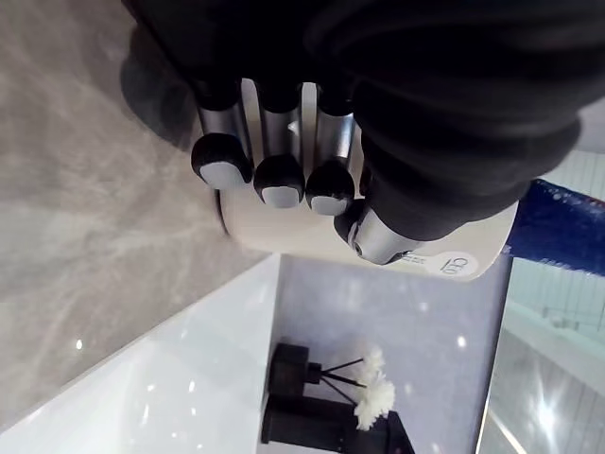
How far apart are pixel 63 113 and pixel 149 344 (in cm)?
22.9

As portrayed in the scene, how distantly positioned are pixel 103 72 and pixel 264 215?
0.276 feet

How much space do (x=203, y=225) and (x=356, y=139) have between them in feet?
0.322

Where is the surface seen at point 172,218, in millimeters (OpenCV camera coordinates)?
(-68, -8, 137)

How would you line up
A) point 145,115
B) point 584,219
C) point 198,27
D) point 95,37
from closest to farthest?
point 198,27 < point 95,37 < point 145,115 < point 584,219

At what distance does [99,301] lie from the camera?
0.363 ft

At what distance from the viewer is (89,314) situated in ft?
0.352

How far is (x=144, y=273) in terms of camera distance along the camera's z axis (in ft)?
0.425

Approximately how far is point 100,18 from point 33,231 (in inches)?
2.53

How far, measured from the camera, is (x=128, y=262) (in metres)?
0.119

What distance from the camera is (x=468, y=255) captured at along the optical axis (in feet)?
0.464

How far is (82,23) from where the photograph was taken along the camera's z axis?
0.253 feet

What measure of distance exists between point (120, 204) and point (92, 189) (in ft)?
0.042

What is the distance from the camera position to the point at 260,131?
0.445ft

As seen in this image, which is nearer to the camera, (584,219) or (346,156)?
(346,156)

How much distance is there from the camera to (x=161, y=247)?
0.441 ft

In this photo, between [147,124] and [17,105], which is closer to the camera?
[17,105]

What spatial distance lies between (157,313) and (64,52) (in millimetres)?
116

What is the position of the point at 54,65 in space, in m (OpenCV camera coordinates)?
(-0.069, -0.045, 0.074)

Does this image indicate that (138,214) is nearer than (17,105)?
No

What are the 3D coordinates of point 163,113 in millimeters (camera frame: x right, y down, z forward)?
(-60, -48, 113)

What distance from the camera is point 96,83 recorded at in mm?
87

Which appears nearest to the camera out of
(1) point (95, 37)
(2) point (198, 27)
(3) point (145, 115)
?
(2) point (198, 27)
